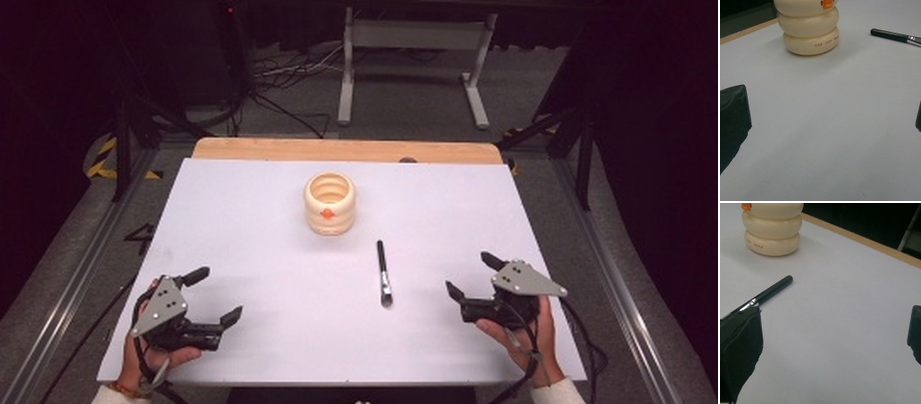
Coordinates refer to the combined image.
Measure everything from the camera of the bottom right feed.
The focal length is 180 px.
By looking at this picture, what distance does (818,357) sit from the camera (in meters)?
0.19

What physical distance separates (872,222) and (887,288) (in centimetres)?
145.6

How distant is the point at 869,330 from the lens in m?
0.23

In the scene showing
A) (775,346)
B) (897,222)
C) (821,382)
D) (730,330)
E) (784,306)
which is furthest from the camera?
(897,222)

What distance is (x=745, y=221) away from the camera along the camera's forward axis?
296 mm

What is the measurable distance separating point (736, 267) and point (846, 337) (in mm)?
204

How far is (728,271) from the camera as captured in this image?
28.0cm

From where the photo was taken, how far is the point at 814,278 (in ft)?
0.98

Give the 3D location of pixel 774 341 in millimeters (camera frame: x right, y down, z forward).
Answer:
(-51, 42, 200)

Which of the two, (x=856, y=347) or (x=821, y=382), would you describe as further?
(x=856, y=347)

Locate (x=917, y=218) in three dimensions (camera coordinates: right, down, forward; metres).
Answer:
(0.762, -0.665, 1.418)

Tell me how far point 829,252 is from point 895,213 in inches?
53.77

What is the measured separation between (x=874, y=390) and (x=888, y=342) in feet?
0.22

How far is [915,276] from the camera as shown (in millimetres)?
353

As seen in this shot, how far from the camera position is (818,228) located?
0.47 metres

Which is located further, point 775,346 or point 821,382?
point 775,346

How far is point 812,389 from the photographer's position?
168mm
